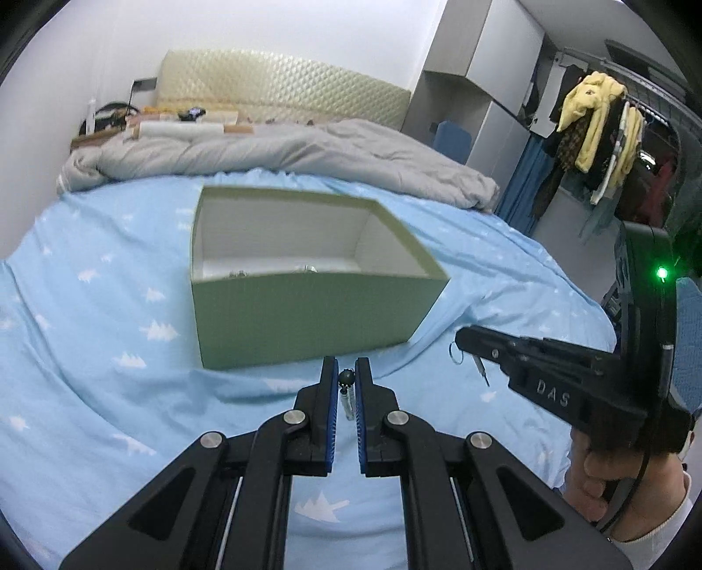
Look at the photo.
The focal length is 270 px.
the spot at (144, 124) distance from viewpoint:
0.531 meters.
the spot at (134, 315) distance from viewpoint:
0.238 meters.
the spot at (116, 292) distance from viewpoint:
0.248 meters.
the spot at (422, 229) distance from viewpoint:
0.642 meters.
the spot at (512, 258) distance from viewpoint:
0.723 meters.
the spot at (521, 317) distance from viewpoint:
0.452 meters.
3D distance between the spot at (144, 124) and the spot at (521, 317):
1.124 meters.
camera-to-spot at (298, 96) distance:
1.398 meters.
